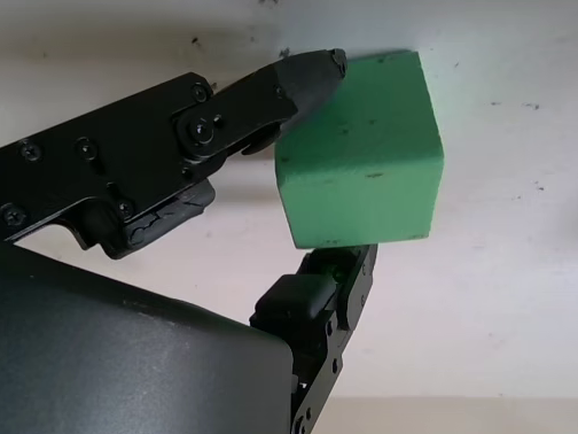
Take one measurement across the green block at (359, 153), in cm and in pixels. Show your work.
Actual size ≈ 4.9 cm
Endpoints: (276, 168), (440, 139)
Apparent size = √((440 − 276)² + (168 − 139)²) = 167 px
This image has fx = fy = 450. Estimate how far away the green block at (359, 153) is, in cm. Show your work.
Depth = focal length × actual size / apparent size = 450 × 4.9 / 167 = 13.2 cm
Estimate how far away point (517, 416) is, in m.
0.530
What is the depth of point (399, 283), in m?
0.299
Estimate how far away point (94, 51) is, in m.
0.163
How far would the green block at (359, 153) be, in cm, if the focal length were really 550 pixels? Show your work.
Depth = focal length × actual size / apparent size = 550 × 4.9 / 167 = 16.1 cm
